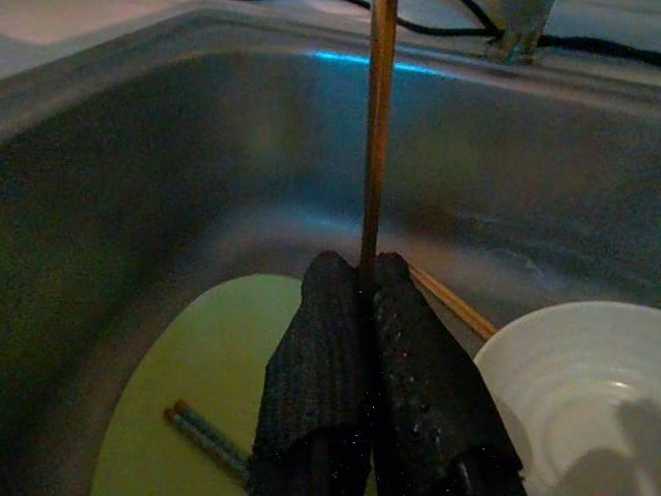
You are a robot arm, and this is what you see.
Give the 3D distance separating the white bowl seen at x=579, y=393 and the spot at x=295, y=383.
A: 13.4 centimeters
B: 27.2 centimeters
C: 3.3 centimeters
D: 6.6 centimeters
B

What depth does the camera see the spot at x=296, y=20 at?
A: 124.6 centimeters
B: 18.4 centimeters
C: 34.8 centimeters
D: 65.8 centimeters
C

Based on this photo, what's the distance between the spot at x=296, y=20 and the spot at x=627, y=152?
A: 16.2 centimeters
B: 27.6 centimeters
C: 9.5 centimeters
B

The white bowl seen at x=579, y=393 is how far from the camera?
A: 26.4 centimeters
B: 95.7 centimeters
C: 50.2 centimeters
A

